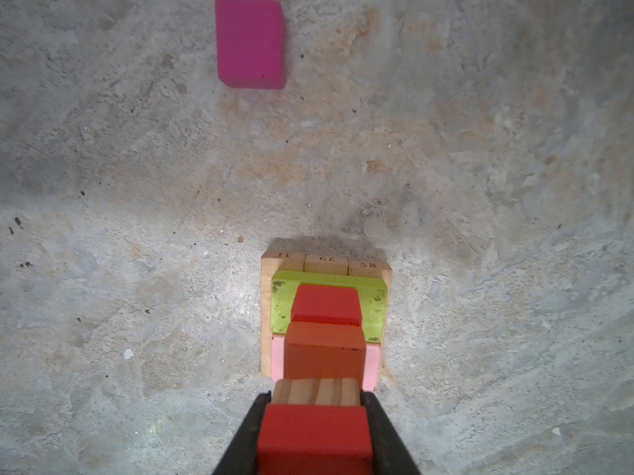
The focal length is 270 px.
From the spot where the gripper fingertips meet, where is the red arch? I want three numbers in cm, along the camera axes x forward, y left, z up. (2.3, -0.6, 3.1)
